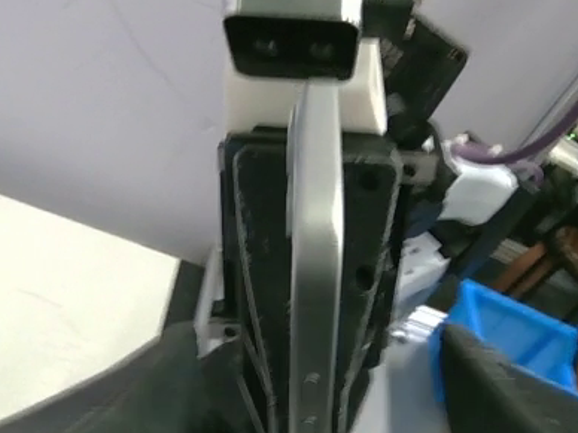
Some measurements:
Need the farther of the surface at (51, 418) and the surface at (475, 331) from the camera. -> I think the surface at (475, 331).
how far away is the surface at (73, 298) from the surface at (88, 27) -> Around 29.2 centimeters, point to point.
Estimate how far from the lens the surface at (170, 204) is. -> The camera is 78.3 centimeters from the surface at (170, 204).
So how far away from us is the surface at (73, 298) in this picture? -> About 64.8 centimeters from the camera.
If you measured straight from the surface at (475, 331) to the surface at (170, 204) with a ruler, what would you get? -> ~43.3 centimeters
Could you work out the distance between the surface at (501, 101) and the surface at (23, 137)? -> ~57.3 centimeters
Estimate depth: the surface at (23, 137). -> I'd estimate 72.9 centimeters.
what depth is the surface at (88, 27) at -> About 65.6 centimeters.
